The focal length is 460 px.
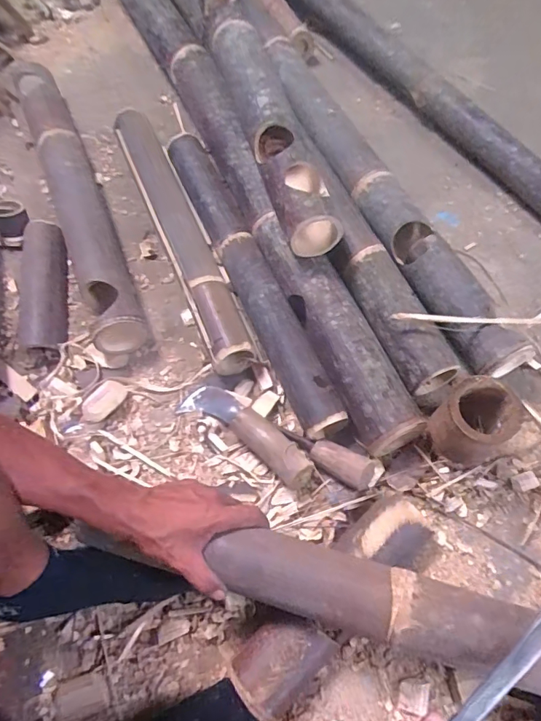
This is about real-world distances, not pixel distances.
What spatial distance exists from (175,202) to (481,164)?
0.540m

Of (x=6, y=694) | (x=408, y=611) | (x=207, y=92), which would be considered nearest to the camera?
(x=408, y=611)

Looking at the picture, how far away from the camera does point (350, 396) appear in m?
0.590

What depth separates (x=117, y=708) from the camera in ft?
1.660

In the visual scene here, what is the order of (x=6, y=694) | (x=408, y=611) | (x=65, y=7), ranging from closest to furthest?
1. (x=408, y=611)
2. (x=6, y=694)
3. (x=65, y=7)

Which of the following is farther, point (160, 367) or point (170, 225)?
point (170, 225)

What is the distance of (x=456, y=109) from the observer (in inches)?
32.55

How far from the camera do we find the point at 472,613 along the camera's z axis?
0.407m

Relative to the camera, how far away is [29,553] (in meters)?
0.433

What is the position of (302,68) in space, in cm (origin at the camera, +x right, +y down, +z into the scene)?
(7.0, -55.8, 94.7)

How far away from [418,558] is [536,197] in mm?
618

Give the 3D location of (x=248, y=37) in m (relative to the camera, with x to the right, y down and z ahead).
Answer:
(-0.028, -0.515, 0.806)

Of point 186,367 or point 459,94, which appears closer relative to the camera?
point 186,367

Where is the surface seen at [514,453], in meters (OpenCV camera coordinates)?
(0.339, 0.130, 0.595)

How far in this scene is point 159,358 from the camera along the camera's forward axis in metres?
0.721

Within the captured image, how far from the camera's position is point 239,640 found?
527 mm

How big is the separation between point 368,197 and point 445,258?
0.172 meters

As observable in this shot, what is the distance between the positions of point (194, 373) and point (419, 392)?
33.3 cm

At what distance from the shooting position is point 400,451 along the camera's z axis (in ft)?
1.985

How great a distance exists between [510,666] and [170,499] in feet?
1.172

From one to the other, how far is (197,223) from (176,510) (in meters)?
0.507

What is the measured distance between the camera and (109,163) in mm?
913

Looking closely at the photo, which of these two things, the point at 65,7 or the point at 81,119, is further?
the point at 65,7
